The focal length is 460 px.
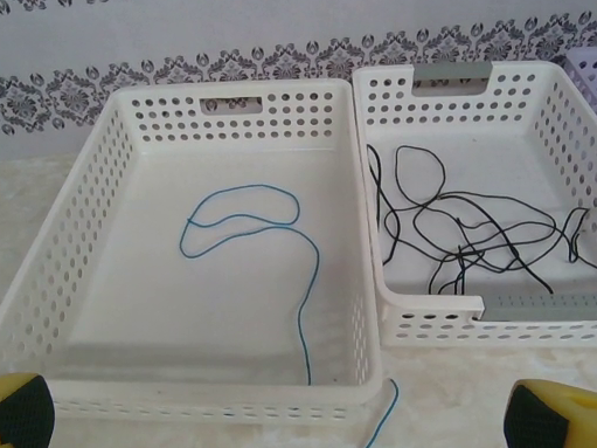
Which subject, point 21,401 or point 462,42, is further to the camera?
point 462,42

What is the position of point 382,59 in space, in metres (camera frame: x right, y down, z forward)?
(0.093, -0.183, 0.520)

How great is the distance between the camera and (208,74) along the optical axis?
0.504m

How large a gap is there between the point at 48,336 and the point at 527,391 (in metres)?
0.354

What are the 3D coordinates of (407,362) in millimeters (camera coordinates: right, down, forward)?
(83, 106, 354)

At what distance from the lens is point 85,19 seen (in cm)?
44.4

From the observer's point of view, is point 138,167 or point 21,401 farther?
point 138,167

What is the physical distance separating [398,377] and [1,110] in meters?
0.500

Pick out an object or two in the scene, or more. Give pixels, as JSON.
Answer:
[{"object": "loose cable", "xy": [380, 426]}, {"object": "blue cable", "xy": [247, 222]}]

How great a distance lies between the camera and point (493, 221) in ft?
1.449

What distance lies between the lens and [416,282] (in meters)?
0.401

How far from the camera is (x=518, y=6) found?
49.7 cm

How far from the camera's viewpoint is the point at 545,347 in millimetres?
358

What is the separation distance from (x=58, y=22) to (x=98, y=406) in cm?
36.7

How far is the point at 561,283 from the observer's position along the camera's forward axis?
0.395 meters

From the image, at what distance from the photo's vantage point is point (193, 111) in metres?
0.499

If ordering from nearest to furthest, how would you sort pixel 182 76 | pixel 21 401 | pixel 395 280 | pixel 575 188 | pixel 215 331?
pixel 21 401 < pixel 215 331 < pixel 395 280 < pixel 575 188 < pixel 182 76

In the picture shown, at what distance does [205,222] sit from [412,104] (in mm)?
260
